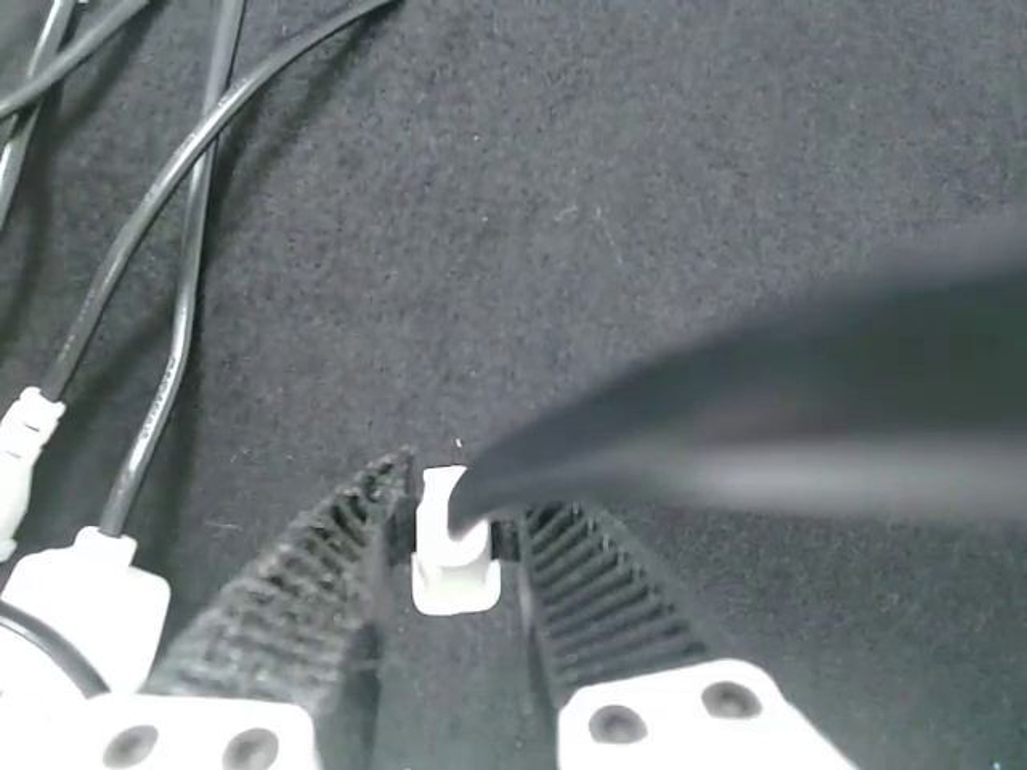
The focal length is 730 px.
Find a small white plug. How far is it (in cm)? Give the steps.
Position in the image: (451, 562)
Endpoints: (416, 540), (490, 540)
Span in pixels = 490 - 416 = 74 px
Physical span: about 1.2 cm
Distance = focal length * physical span / span in pixels = 730 * 1.2 / 74 = 11.8 cm
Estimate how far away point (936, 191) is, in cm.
16.4
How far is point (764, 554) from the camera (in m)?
0.159
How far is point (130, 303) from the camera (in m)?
0.173
